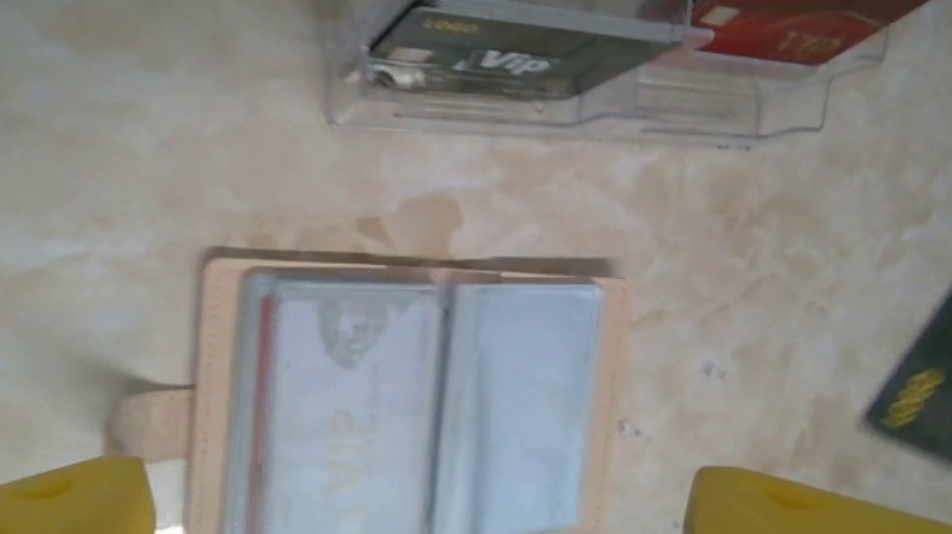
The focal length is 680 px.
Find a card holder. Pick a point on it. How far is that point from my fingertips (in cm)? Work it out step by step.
Where the fingertips would meet: at (420, 496), depth ≈ 9.4 cm
Card holder: at (521, 407), depth ≈ 24.8 cm
Ahead = object depth - fingertip depth = 24.8 - 9.4 = 15.4 cm
Right of the fingertips ≈ 3.8 cm
Down from the fingertips ≈ 2.4 cm
Distance = √(ahead² + right² + down²) = √(15.4² + 3.8² + 2.4²) = 16.0 cm
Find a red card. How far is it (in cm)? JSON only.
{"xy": [806, 0], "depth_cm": 21.5}
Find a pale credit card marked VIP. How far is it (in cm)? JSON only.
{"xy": [340, 433], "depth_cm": 22.0}
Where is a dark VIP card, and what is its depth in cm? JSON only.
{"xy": [513, 54], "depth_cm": 20.1}
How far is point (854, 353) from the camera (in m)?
0.341
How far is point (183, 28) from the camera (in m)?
0.196
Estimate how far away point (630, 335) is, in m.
0.277
